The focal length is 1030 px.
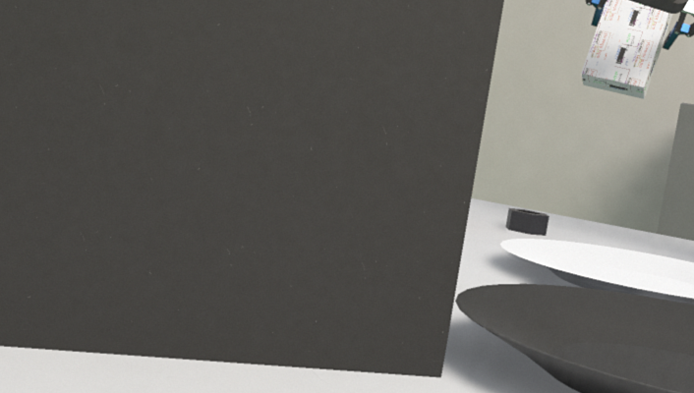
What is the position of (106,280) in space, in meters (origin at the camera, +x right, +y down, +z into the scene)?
(-0.091, 0.032, 0.393)

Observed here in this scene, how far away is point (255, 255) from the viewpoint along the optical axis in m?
0.407

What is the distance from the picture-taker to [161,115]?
15.34 inches

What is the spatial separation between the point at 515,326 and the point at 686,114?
7.916ft

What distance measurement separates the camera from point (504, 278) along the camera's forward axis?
72.8 cm

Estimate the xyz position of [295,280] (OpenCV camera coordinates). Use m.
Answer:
(-0.021, 0.034, 0.413)

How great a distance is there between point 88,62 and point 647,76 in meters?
1.071

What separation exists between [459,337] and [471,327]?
0.029m

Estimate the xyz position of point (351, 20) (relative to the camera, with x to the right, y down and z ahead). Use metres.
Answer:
(0.002, -0.069, 0.404)

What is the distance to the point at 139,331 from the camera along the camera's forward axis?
15.70 inches

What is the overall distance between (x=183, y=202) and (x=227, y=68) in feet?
0.178

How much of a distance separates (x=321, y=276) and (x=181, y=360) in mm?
64

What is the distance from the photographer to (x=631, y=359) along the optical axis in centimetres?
51.0

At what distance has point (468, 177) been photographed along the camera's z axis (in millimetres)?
427

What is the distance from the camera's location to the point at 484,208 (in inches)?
48.59

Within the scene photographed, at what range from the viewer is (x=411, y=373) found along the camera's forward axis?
432 millimetres

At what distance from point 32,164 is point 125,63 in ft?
0.164

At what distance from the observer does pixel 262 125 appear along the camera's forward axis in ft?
1.314
